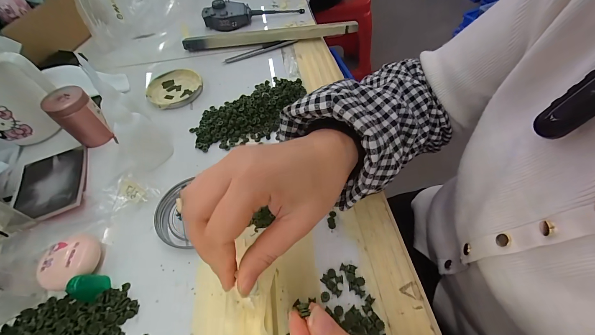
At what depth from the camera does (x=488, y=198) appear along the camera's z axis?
0.22 meters

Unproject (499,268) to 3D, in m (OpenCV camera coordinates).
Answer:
(0.163, 0.082, 0.213)

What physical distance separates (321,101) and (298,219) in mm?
89

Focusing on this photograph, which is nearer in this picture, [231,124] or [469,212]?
[469,212]

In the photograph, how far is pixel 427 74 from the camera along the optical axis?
297 mm

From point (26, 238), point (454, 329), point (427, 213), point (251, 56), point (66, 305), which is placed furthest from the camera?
point (251, 56)

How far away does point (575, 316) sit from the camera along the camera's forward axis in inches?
6.45

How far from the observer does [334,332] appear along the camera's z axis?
0.481 feet

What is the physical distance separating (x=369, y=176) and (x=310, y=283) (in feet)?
0.37

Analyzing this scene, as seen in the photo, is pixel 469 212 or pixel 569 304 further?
pixel 469 212

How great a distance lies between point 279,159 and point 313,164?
2.6cm

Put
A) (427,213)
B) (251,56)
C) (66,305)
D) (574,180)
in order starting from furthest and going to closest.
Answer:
(251,56) > (427,213) > (66,305) > (574,180)

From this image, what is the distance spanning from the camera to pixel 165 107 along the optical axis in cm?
37.7

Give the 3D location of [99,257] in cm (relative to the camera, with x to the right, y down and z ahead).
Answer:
(-18.7, 8.5, 25.3)

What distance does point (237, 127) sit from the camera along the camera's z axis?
0.34m

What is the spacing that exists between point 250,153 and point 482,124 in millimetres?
226

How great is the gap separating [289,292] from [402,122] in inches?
7.30

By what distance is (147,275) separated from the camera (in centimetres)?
24.9

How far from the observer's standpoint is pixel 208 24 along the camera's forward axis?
49.3 centimetres

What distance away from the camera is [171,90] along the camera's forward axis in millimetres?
402

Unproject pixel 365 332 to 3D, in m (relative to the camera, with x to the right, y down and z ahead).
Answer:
(0.053, 0.130, 0.208)

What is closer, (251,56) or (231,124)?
(231,124)

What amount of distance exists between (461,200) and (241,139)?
0.25m
